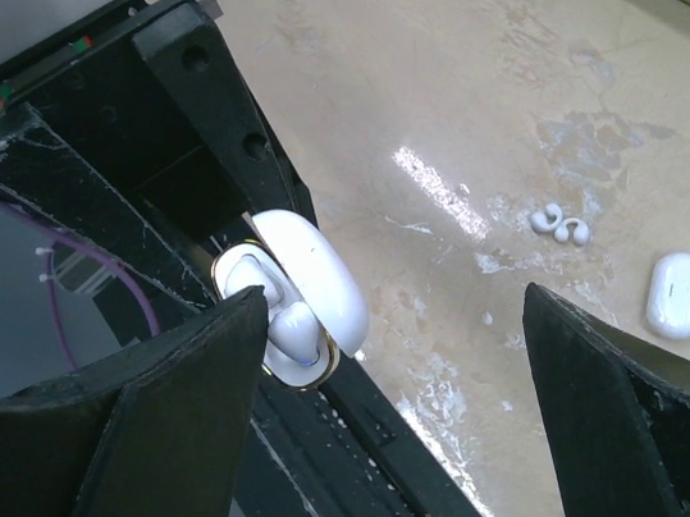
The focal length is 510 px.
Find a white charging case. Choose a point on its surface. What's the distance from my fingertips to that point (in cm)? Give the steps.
Where the fingertips would meet: pixel (394, 296), depth ≈ 14.9 cm
White charging case: pixel (680, 279), depth ≈ 37.7 cm
Ahead = object depth - fingertip depth = 37.7 - 14.9 = 22.8 cm
Right of the fingertips ≈ 21.4 cm
Down from the fingertips ≈ 1.5 cm
Straight-line distance = √(ahead² + right² + down²) = √(22.8² + 21.4² + 1.5²) = 31.3 cm
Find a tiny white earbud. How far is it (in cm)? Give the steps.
Location: (544, 222)
Opposite edges: (533, 227), (561, 211)
Apparent size = √((561 - 533)² + (227 - 211)²) = 32 px
Physical size ≈ 2.7 cm
Depth = focal length × physical size / apparent size = 510 × 2.7 / 32 = 43.0 cm
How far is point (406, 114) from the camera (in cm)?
49.4
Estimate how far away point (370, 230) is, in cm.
46.8
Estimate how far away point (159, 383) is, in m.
0.081
